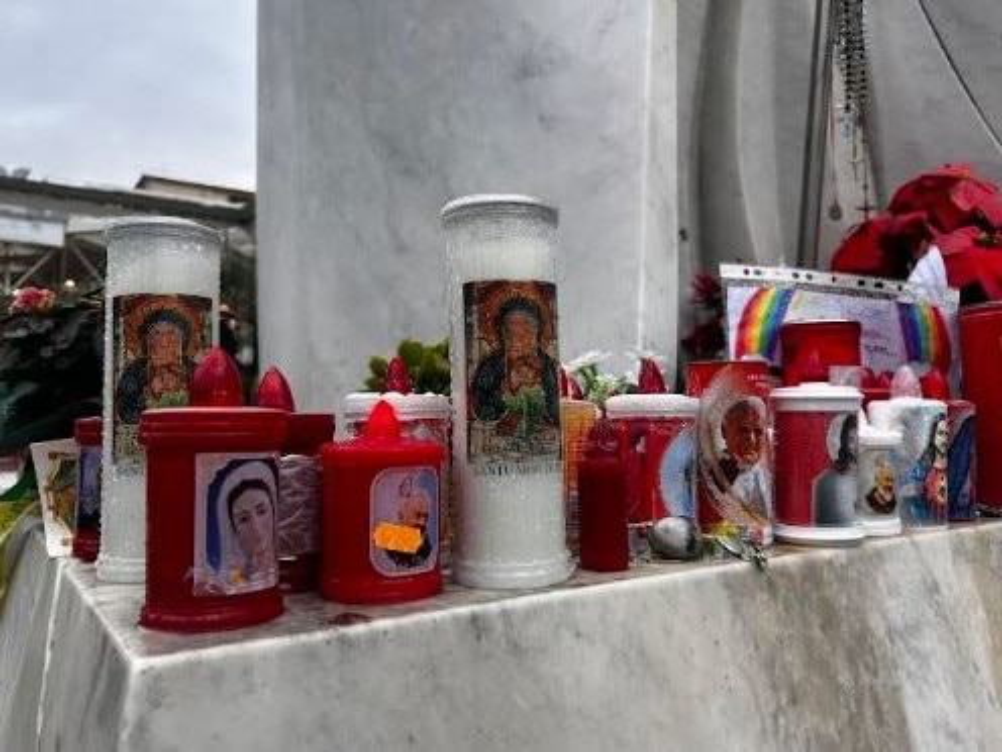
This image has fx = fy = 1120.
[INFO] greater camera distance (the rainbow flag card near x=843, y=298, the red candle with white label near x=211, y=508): the rainbow flag card
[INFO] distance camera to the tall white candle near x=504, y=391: 27.2 inches
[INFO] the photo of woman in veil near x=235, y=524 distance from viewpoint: 23.7 inches
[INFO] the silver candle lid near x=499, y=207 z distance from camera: 27.2 inches
